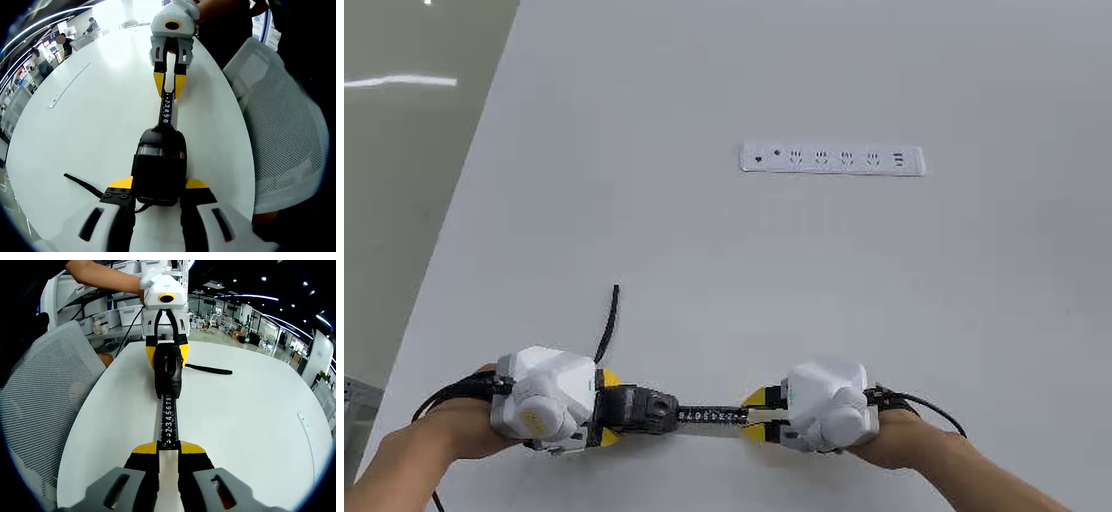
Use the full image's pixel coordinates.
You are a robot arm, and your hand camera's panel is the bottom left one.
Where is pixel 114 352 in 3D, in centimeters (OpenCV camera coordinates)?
(-65.9, -43.7, 116.3)

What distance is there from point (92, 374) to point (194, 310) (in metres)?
5.661

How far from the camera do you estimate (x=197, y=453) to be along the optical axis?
0.259 feet

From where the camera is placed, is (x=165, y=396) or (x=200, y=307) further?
(x=200, y=307)

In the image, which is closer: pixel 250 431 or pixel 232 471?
pixel 232 471

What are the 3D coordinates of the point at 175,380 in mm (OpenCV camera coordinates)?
(8, -13, 179)

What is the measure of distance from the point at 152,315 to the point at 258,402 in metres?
0.322

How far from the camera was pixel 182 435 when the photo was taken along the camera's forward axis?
17.0cm

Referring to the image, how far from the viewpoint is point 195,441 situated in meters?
0.161

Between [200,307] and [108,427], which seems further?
[200,307]

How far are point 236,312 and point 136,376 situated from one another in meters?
6.339

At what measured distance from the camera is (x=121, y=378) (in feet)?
0.908

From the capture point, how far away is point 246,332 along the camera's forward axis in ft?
10.940

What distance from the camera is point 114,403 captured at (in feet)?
0.697

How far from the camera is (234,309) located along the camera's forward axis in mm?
3829

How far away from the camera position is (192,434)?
0.171 m

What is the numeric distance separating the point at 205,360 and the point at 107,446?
1.207 feet

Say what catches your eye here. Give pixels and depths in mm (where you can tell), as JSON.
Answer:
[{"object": "case", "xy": [169, 369], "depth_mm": 176}, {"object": "blade", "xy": [168, 418], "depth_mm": 143}, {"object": "grey mesh chair", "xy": [47, 391]}]
